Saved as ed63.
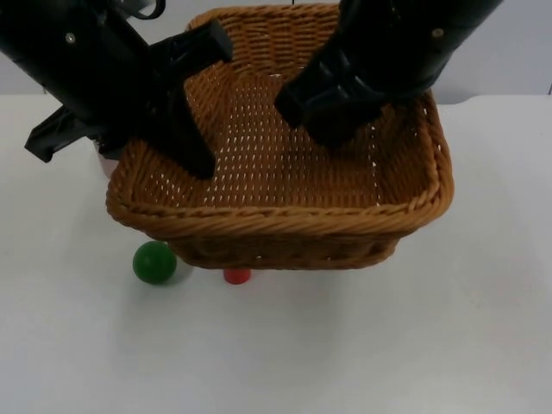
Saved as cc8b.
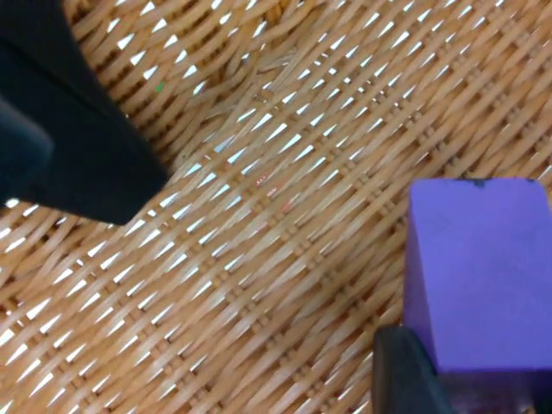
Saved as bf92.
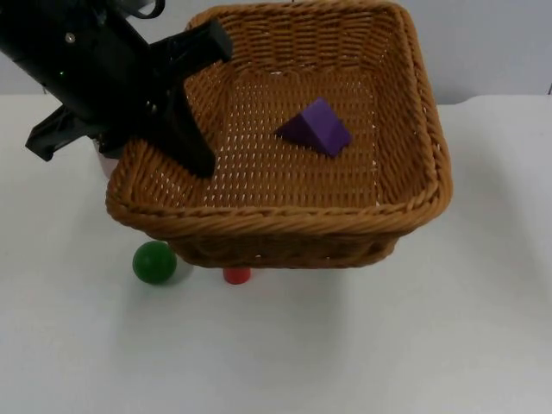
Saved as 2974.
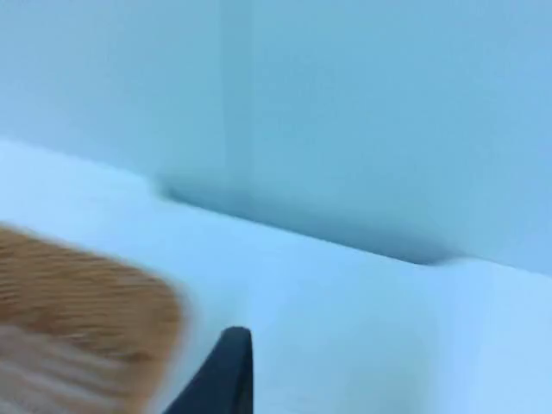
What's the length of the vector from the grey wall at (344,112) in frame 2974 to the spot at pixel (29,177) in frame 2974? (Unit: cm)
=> Straight line: 45.2 centimeters.
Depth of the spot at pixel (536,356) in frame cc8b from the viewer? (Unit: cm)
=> 10.3 centimeters or so.
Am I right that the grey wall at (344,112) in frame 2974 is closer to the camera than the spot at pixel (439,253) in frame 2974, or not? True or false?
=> true
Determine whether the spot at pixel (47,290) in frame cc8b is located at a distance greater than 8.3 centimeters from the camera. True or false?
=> true
